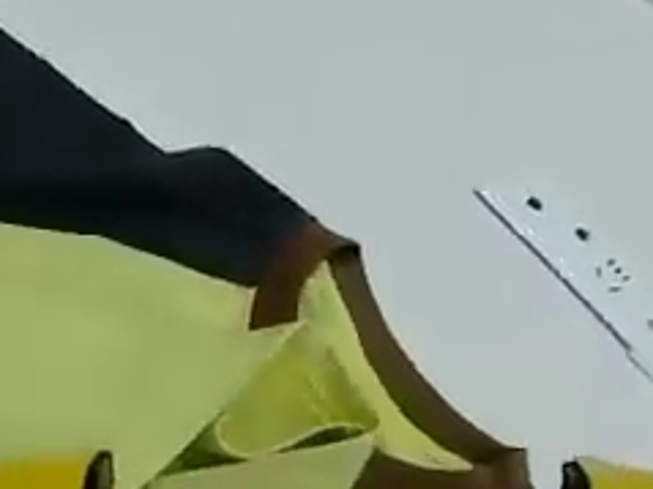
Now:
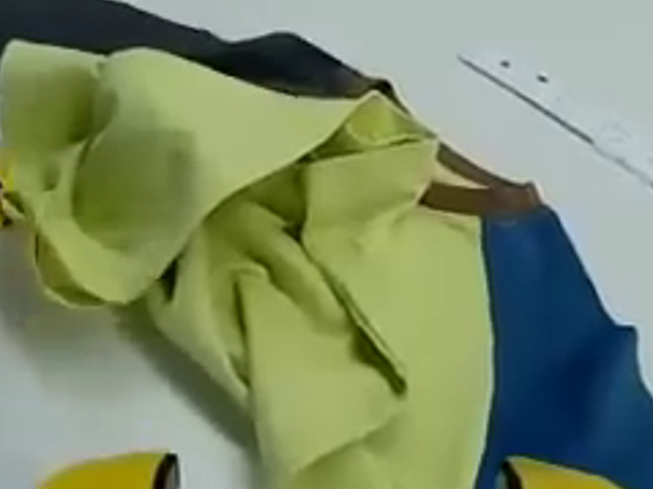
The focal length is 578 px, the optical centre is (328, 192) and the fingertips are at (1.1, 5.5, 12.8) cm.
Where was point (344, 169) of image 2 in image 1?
[210, 483]
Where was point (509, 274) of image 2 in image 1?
out of view
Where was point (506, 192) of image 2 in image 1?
[479, 475]
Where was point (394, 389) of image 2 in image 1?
out of view
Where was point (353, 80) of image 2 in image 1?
[300, 238]
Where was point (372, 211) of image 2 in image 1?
out of view
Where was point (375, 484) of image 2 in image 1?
out of view
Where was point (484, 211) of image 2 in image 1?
out of view
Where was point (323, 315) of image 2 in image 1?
out of view
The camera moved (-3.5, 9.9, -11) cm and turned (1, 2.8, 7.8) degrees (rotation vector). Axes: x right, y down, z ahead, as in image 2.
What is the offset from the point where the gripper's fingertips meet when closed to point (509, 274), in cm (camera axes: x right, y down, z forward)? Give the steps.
Same point in image 1: out of view, so can't triangulate
Depth ~ 25.9 cm
Right of the camera ~ 8.5 cm
Down from the camera ~ 3.8 cm
Offset = (right, down, depth) - fingertips = (8.5, 3.8, 25.9) - (1.1, 5.5, 12.8) = (7.4, -1.7, 13.1) cm
Between the fingers? no
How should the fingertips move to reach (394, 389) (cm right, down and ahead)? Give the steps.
Same point in image 1: out of view, so can't triangulate
Depth ~ 19.4 cm
Right of the camera ~ 2.3 cm
Down from the camera ~ 6.9 cm
Offset = (right, down, depth) - fingertips = (2.3, 6.9, 19.4) - (1.1, 5.5, 12.8) = (1.2, 1.4, 6.6) cm
Between the fingers? no
